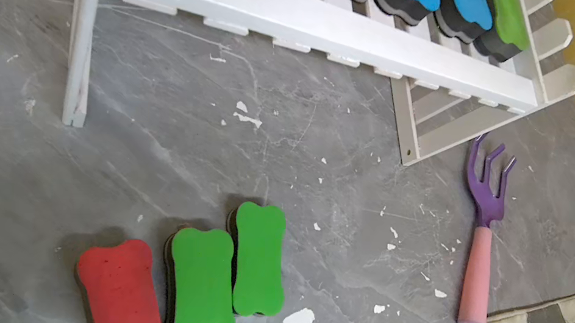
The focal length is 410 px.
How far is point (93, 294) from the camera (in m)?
0.220
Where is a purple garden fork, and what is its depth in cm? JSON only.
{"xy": [476, 283], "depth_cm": 40.1}
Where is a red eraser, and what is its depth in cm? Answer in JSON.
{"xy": [114, 271], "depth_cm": 22.8}
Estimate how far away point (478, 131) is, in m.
0.342
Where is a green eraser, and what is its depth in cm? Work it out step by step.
Location: (260, 222)
Endpoints: (236, 258), (281, 259)
Apparent span = √((281 - 236)² + (259 - 258)²) = 45 px
Real span ≈ 3.1 cm
Distance = focal length · real span / apparent span = 410 · 3.1 / 45 = 28.2 cm
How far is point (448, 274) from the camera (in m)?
0.407
